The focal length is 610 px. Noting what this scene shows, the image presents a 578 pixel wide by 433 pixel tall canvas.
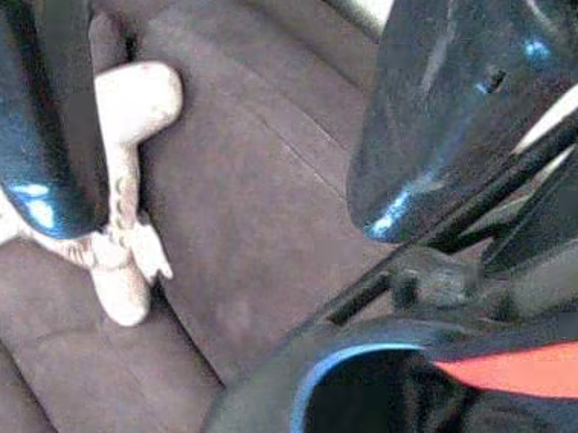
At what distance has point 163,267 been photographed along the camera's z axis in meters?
0.905

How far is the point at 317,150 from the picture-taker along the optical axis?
726 millimetres

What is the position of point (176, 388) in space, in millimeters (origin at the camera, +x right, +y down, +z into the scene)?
(-167, 255, 891)

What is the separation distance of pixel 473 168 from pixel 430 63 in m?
0.014

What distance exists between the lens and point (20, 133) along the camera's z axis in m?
0.067

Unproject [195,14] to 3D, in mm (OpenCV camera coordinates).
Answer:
(-125, -267, 836)

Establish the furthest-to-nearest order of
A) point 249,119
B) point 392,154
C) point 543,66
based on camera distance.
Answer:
point 249,119
point 392,154
point 543,66

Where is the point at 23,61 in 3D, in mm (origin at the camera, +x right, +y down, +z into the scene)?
(-27, -16, 61)

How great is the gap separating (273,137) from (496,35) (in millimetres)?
680

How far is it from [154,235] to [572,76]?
86.1 cm

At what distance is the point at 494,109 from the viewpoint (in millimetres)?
69

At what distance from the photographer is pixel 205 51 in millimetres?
781

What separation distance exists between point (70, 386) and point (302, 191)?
18.23 inches

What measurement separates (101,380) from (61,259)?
19.5cm

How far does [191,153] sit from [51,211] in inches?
29.16

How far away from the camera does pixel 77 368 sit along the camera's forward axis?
0.882 metres

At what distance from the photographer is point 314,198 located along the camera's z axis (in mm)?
726

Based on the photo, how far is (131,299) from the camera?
2.966 ft

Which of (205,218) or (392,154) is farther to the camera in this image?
(205,218)

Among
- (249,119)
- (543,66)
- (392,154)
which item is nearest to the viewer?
(543,66)

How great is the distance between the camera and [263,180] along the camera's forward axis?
75.9 centimetres

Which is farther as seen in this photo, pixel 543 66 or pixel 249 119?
pixel 249 119

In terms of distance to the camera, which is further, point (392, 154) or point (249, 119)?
point (249, 119)
